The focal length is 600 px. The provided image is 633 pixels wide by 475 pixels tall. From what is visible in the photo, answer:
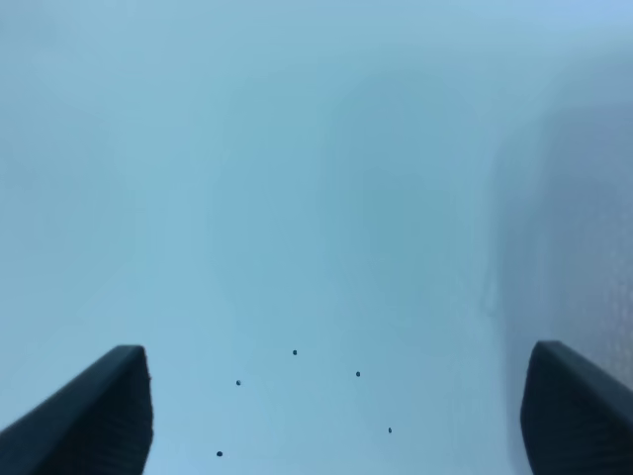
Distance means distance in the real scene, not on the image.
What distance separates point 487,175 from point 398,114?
0.173 ft

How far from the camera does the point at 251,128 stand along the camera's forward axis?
11.26 inches

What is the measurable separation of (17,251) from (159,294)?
0.067 meters

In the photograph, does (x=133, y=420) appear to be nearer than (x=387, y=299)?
Yes

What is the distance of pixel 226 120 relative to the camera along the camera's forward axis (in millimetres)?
285

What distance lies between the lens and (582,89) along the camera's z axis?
295 mm

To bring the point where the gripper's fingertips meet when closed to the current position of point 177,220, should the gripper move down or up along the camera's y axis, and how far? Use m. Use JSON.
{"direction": "up", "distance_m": 0.040}

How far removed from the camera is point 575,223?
0.979 ft

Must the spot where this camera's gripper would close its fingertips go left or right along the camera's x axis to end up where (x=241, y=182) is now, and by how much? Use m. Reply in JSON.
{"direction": "left", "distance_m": 0.041}

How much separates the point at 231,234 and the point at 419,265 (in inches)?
3.66

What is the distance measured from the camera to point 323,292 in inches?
11.53

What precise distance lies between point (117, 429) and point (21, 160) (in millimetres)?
213

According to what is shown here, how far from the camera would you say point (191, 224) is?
28.4cm

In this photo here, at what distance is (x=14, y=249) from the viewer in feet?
0.915

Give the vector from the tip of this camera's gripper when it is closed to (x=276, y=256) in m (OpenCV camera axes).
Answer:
(-0.025, -0.023, 0.165)

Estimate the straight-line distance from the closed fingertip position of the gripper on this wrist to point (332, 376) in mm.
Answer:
179

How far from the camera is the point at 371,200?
0.290 metres

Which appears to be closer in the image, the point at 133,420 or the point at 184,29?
the point at 133,420

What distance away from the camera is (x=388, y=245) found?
0.293 m

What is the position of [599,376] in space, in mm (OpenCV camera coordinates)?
(48, 23, 105)

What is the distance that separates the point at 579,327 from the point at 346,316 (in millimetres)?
118

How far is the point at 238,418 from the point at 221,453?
0.076ft

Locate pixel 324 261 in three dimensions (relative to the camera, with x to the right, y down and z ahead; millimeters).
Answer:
(1, 10, 291)

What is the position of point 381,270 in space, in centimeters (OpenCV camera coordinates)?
(2.9, 1.4, 29.4)
